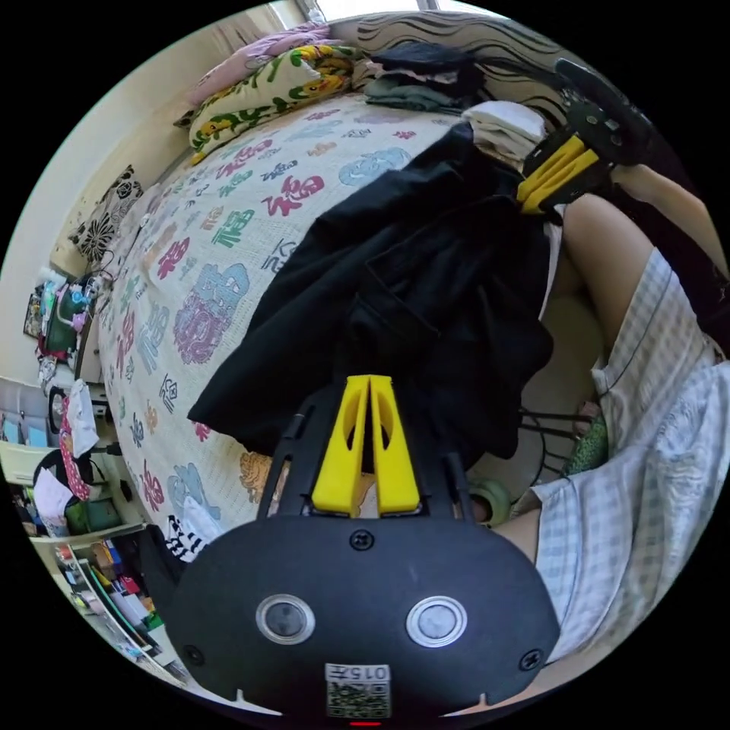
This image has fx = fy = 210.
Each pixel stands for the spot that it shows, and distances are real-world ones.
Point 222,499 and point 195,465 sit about 8.0cm from each other.
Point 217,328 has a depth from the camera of 30.5cm.
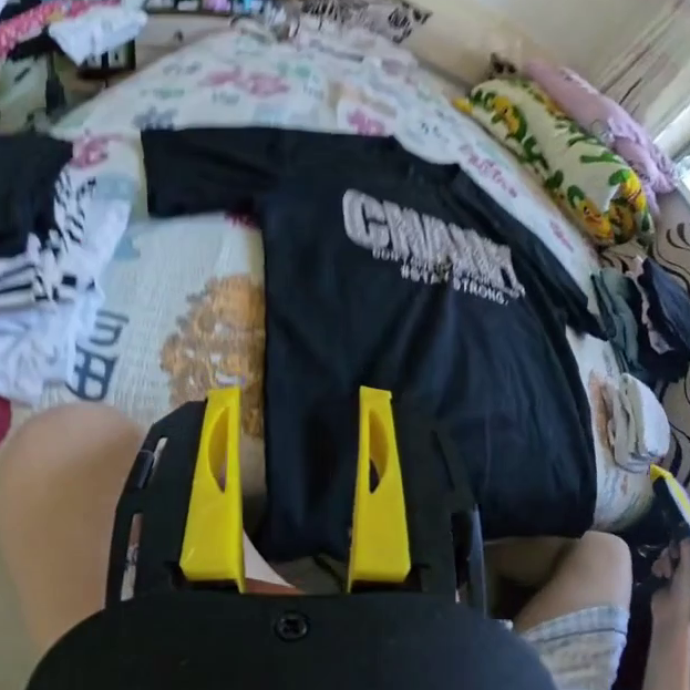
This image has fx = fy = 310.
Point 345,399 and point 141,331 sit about 21.8cm from each other.
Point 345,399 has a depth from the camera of 31.6cm.
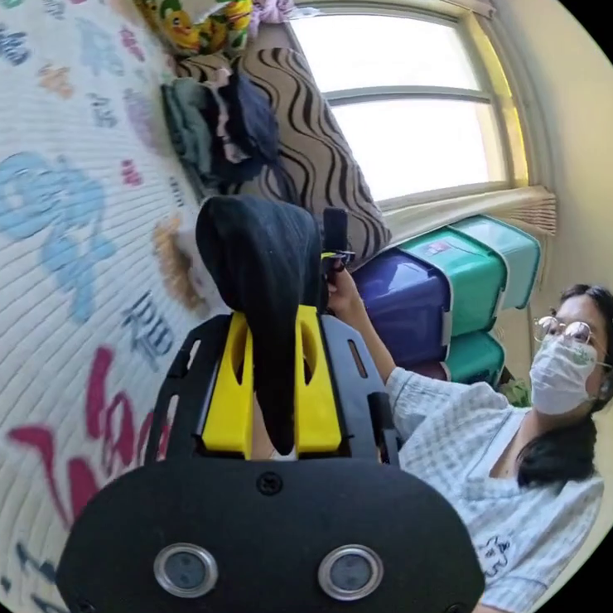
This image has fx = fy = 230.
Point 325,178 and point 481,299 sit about 87.5cm from each other.
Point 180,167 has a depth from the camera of 48.8cm.
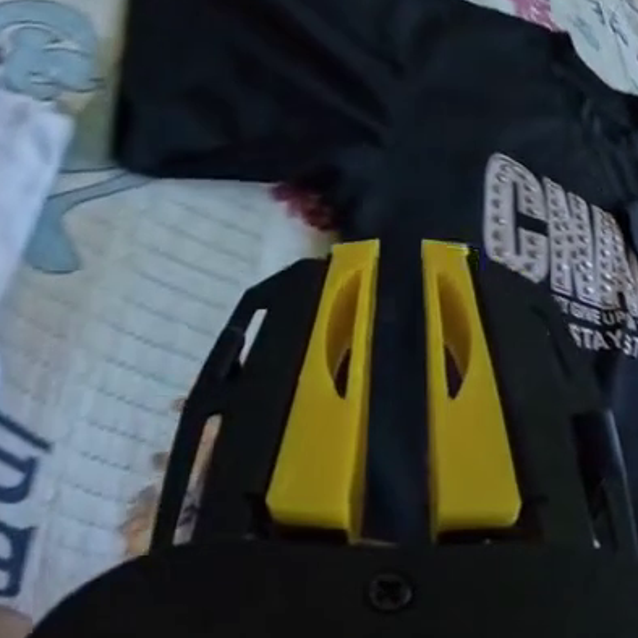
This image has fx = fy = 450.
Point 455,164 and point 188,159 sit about 20.3cm from each other.
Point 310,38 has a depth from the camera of 28.8cm.
